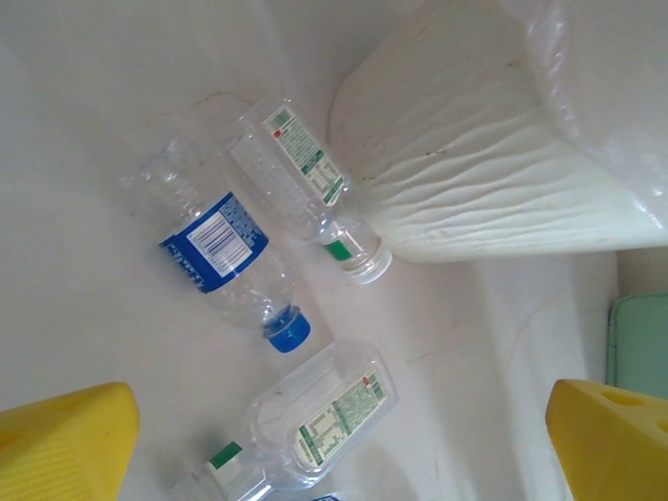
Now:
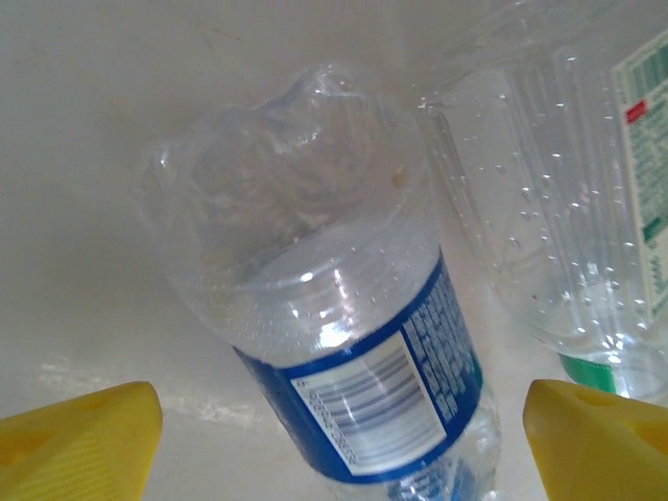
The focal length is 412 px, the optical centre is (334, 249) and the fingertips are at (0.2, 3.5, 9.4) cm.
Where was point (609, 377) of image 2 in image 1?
[340, 244]
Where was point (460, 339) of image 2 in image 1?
[249, 220]
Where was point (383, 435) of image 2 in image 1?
[227, 251]
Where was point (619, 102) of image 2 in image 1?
[270, 132]
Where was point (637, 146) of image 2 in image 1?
[283, 144]
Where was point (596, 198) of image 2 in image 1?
[278, 162]
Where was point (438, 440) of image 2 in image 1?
[250, 253]
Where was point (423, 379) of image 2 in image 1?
[234, 229]
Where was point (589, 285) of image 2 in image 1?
[294, 195]
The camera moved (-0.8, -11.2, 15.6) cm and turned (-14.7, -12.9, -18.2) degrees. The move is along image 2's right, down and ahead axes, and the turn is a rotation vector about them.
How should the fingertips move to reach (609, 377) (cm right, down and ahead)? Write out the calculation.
Match in image 1: (340, 244)
Lens distortion: small
Corrected for the turn = (340, 244) rotated by (14.7, 12.9, 18.2) degrees = (454, 153)
Shift in y = 153 − 377 = -224 px
Pixels from centre = 153 − 249 = -96 px
Depth = (focal length × move down − pixels from centre × move ahead) ÷ shift = (412 × (-11.2) − (-96) × 15.6) ÷ (-224) = (-4614.4 − (-1497.6)) ÷ (-224) = -3116.8 ÷ (-224) = 13.9 cm
Right of the camera = (x − centre x) × depth ÷ focal length = (609 − 334) × 13.9 ÷ 412 = 9.3 cm
Down from the camera = (y − centre y) × depth ÷ focal length = (377 − 249) × 13.9 ÷ 412 = 4.3 cm
From the fingertips = (right, down, depth) − fingertips = (9.3, 4.3, 13.9) − (0.2, 3.5, 9.4) = (9.1, 0.8, 4.5) cm
Would the fingertips close on that exact spot? no
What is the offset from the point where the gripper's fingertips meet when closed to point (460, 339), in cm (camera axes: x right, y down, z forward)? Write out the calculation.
Match in image 1: (249, 220)
Lens distortion: small
Corrected for the turn = (249, 220) rotated by (14.7, 12.9, 18.2) degrees = (371, 100)
Shift in y = 100 − 339 = -239 px
Pixels from centre = 100 − 249 = -149 px
Depth = (focal length × move down − pixels from centre × move ahead) ÷ shift = (412 × (-11.2) − (-149) × 15.6) ÷ (-239) = (-4614.4 − (-2324.4)) ÷ (-239) = -2290 ÷ (-239) = 9.6 cm
Right of the camera = (x − centre x) × depth ÷ focal length = (460 − 334) × 9.6 ÷ 412 = 2.9 cm
Down from the camera = (y − centre y) × depth ÷ focal length = (339 − 249) × 9.6 ÷ 412 = 2.1 cm
From the fingertips = (right, down, depth) − fingertips = (2.9, 2.1, 9.6) − (0.2, 3.5, 9.4) = (2.7, -1.4, 0.2) cm
Would the fingertips close on that exact spot? maybe
